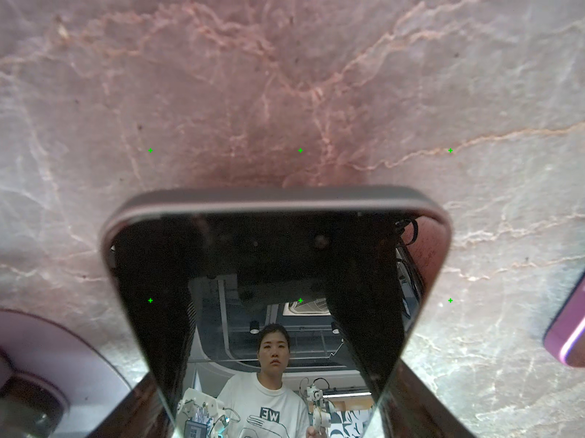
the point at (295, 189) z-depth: 7.5 cm
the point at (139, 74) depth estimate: 5.9 cm
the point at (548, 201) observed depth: 8.9 cm
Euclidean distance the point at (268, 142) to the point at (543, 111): 8.1 cm
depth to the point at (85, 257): 7.4 cm
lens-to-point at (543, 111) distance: 7.7 cm
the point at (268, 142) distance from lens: 6.9 cm
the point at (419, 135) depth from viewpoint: 7.5 cm
